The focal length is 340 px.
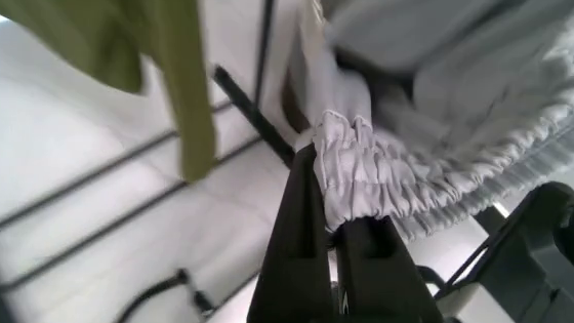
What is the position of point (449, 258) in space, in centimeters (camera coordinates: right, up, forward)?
(45.0, -27.0, 90.4)

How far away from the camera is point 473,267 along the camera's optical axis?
0.396m

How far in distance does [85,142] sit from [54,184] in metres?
0.130

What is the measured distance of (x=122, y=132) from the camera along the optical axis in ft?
2.999

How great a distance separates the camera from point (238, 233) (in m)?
0.844

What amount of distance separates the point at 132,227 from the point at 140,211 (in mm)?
41

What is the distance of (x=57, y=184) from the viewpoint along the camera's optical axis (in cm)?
82.9

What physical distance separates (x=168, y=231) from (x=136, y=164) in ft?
0.664

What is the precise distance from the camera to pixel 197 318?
746 mm

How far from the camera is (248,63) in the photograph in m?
1.085

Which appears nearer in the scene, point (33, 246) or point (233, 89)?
point (33, 246)

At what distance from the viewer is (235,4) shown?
119.1 cm

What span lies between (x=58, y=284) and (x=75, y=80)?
561 mm

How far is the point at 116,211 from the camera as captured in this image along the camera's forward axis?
0.820 meters

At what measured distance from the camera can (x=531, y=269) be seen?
38.3 centimetres

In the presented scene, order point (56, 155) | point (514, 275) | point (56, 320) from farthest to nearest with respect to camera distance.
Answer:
point (56, 155) > point (56, 320) > point (514, 275)

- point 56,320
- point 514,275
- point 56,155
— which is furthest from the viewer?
point 56,155

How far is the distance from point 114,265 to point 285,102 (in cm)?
60.1

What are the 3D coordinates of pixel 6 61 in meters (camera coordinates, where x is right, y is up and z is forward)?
(-0.794, 0.286, 0.953)

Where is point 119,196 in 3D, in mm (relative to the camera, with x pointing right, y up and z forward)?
(-418, -87, 837)

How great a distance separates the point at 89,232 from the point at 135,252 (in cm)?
12.1

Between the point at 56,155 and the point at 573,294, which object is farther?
the point at 56,155
